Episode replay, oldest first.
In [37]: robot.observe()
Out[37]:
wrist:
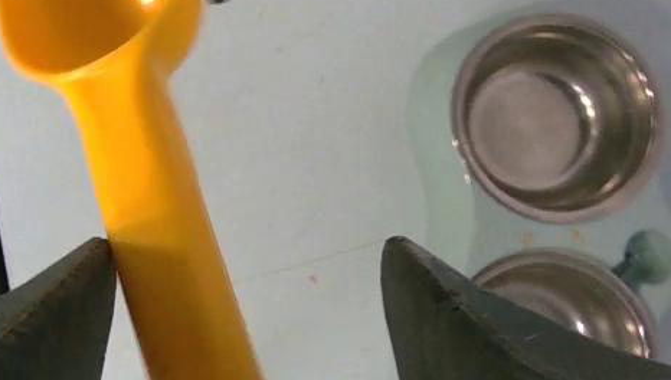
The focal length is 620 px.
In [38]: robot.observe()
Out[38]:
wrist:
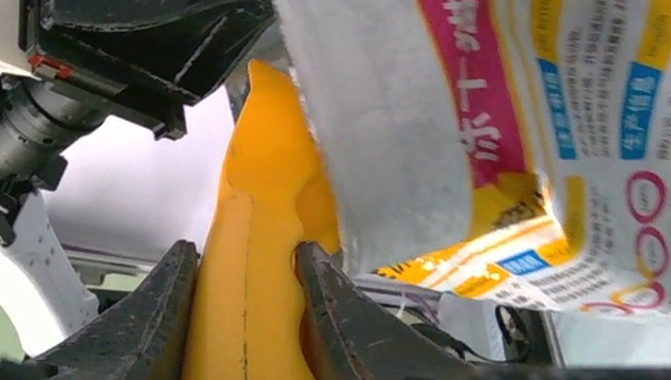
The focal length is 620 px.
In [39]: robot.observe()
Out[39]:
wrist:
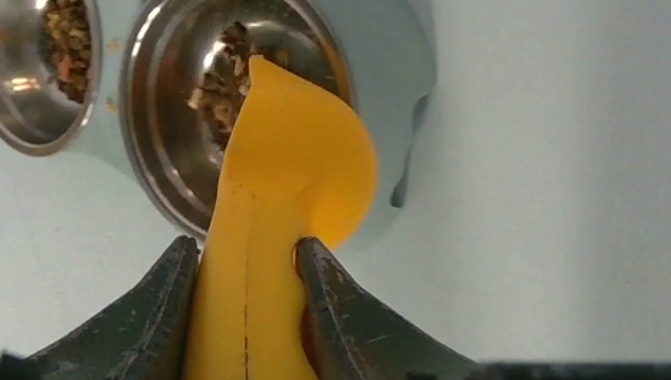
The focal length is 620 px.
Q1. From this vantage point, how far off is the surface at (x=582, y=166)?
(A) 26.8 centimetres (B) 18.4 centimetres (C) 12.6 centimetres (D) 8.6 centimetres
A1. A

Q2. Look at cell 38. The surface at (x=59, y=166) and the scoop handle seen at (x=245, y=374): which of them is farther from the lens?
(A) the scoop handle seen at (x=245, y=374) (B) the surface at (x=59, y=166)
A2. B

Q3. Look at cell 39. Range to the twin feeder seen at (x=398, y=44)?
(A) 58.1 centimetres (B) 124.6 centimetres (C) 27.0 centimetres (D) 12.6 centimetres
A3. C

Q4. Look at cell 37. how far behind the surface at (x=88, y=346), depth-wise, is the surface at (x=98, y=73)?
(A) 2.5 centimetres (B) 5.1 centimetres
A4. A

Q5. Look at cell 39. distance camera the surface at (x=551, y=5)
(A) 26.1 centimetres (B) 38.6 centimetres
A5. A

